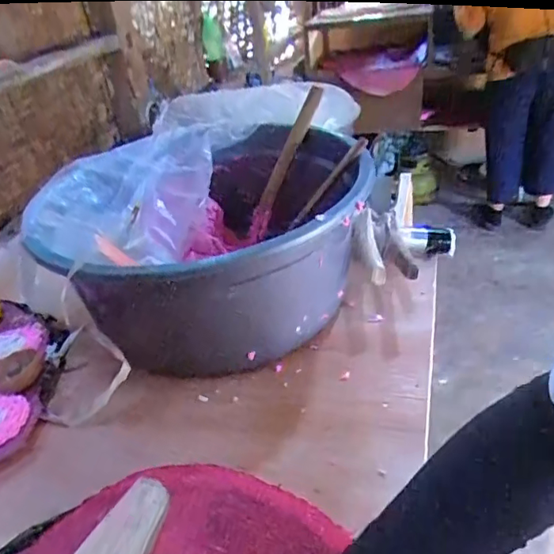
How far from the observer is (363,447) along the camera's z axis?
1.615 ft

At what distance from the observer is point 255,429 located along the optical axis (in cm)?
53.7

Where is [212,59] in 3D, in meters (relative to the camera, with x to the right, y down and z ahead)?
(-0.255, -0.860, 2.106)

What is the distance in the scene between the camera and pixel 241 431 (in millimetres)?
538

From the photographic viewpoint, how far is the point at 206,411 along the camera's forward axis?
1.850 feet

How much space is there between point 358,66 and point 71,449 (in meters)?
2.477

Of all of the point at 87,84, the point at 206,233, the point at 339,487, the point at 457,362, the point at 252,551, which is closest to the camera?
the point at 252,551

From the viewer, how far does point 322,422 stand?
1.731 feet

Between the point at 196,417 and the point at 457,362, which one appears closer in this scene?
the point at 196,417

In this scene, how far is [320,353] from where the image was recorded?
0.607 metres

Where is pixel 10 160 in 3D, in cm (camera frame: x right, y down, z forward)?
(-59.9, -26.2, 119.6)

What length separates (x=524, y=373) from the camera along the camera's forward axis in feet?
5.867

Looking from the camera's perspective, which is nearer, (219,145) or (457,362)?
(219,145)

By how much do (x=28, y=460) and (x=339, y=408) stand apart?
0.311 meters

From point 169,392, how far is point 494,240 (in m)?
2.067

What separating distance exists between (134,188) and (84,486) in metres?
0.393

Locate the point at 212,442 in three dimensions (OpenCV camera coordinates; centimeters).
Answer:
(-6.5, 16.7, 53.8)

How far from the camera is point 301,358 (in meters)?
0.605

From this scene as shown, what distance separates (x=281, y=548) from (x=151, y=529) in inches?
10.77

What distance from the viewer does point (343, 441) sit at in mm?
503

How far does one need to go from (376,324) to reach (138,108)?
1186 millimetres

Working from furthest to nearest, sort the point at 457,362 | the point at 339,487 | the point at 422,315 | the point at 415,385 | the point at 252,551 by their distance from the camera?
the point at 457,362 > the point at 422,315 > the point at 415,385 > the point at 339,487 > the point at 252,551

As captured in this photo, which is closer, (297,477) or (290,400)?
(297,477)
